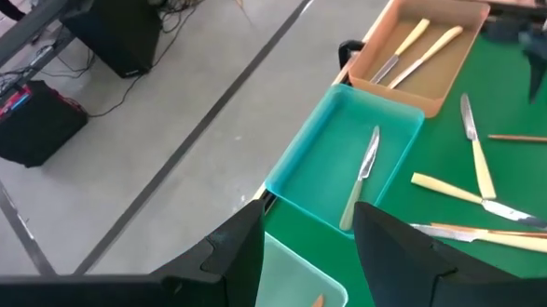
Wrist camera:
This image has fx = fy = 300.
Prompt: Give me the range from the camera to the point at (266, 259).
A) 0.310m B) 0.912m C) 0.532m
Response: C)

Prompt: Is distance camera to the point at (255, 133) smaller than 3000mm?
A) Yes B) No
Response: A)

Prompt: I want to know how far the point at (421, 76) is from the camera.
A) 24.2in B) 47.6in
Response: A)

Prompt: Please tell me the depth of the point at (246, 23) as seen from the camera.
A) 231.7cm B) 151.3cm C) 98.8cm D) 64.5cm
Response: A)

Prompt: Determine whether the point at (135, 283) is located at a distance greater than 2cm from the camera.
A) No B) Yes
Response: B)

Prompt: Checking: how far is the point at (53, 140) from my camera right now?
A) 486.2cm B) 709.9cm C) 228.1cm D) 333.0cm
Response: C)

